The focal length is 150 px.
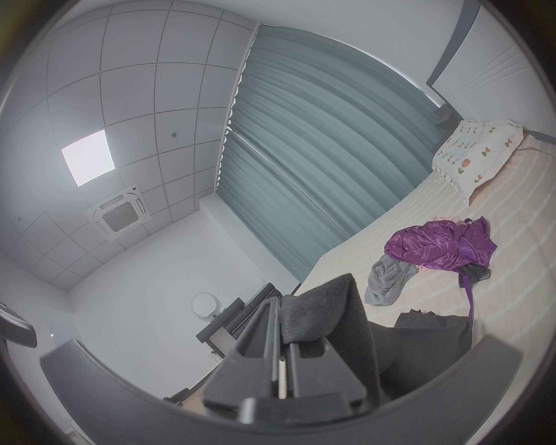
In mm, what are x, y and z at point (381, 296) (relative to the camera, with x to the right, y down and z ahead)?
(369, 259, 435)

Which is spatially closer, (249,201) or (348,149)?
(348,149)

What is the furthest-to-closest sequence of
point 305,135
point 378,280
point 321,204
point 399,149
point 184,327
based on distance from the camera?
point 184,327 > point 321,204 > point 305,135 > point 399,149 > point 378,280

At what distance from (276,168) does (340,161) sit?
88.6 cm

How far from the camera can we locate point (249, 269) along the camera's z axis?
120.63 inches

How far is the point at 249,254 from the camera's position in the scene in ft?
9.852

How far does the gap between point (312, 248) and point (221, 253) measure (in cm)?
190.9

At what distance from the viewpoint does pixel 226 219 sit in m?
3.212

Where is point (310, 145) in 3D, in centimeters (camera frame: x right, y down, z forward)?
(38.4, -89.8, 160.8)

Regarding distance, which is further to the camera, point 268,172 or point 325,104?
point 268,172

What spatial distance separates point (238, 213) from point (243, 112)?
203.3 cm

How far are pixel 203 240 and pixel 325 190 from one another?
2.707 metres

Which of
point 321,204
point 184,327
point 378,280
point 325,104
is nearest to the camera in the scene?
point 378,280

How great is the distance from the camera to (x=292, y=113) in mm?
1522

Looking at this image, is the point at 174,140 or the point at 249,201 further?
the point at 249,201

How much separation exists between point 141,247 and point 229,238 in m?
1.981

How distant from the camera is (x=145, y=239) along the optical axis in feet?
8.514

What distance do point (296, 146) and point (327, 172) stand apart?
504 mm

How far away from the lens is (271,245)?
3060 mm

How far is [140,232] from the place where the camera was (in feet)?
7.750

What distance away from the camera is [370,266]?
745mm

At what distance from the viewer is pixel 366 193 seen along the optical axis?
1482mm

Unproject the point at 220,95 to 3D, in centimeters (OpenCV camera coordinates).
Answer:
(-82.6, -184.2, 168.1)
